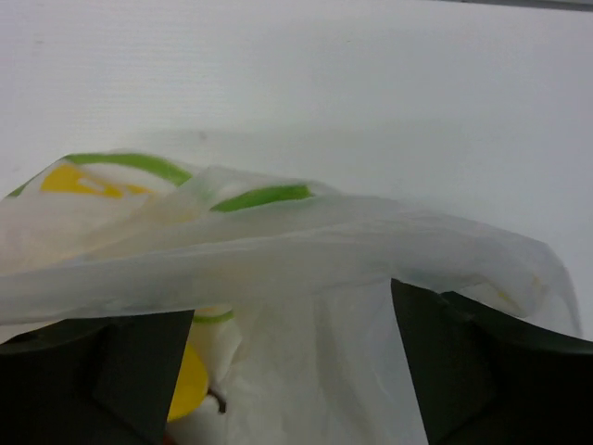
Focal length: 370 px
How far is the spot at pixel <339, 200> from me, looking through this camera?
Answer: Somewhere near 201 millimeters.
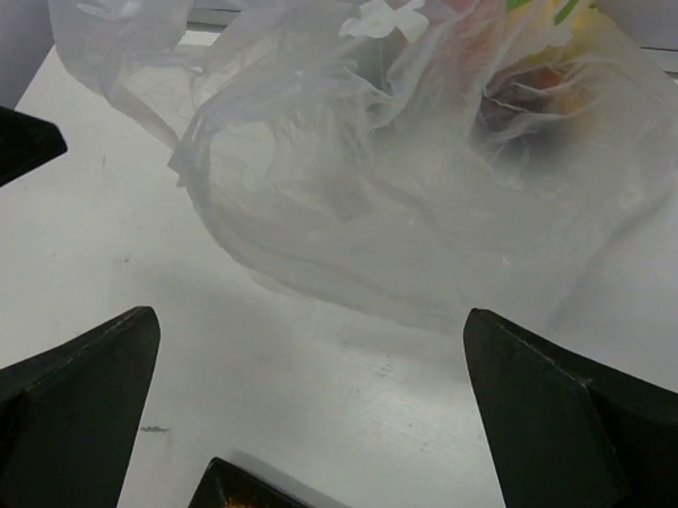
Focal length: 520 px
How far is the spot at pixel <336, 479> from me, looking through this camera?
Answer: Somewhere near 369 millimeters.
